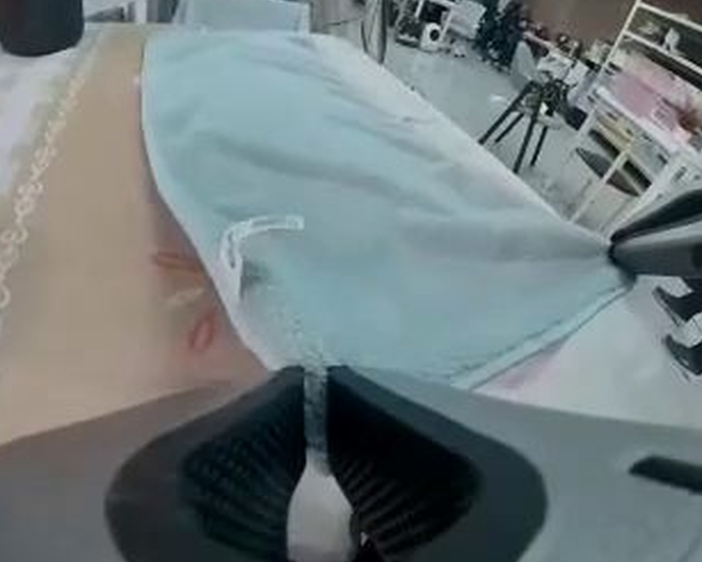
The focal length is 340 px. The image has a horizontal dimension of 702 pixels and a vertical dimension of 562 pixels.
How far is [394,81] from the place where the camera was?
1.775 feet

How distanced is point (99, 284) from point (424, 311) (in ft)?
0.65

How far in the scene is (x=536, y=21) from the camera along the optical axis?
15.502ft

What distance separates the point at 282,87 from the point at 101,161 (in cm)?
24.4

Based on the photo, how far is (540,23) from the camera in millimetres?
4683

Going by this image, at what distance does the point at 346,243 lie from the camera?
0.763 ft

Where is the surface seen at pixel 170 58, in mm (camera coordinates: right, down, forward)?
(-248, -300, 368)

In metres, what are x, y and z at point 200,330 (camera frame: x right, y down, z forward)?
(-0.084, 0.030, 0.188)

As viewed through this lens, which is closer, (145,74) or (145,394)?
(145,394)

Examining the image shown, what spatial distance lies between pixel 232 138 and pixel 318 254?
5.69 inches

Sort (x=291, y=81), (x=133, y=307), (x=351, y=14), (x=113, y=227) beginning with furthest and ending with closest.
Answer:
(x=351, y=14)
(x=291, y=81)
(x=113, y=227)
(x=133, y=307)

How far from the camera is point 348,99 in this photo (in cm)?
41.6

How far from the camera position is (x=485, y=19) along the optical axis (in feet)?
14.69

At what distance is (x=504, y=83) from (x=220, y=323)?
17.971 feet

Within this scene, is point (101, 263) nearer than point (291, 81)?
Yes

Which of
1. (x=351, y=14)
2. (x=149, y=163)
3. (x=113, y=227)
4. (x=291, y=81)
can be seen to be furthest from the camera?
(x=351, y=14)

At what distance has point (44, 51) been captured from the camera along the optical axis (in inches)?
11.64

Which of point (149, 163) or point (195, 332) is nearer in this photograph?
point (195, 332)

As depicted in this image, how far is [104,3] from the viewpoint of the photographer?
795 millimetres

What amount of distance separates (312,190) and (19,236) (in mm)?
216

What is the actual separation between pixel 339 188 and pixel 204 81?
243mm

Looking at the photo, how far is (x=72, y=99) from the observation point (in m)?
0.27

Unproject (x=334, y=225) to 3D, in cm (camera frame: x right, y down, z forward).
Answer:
(-1.1, -3.9, 24.0)
